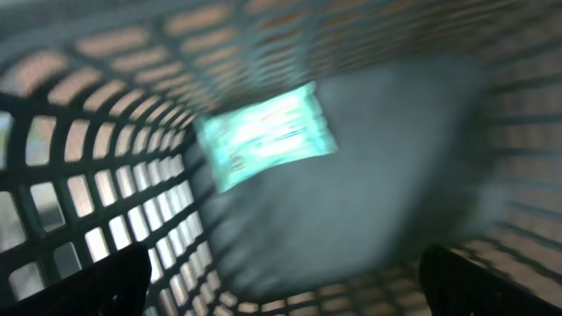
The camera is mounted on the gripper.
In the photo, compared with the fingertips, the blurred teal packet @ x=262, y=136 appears higher.
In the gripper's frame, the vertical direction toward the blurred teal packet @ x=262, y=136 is down.
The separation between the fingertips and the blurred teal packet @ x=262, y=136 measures 21.4 centimetres.
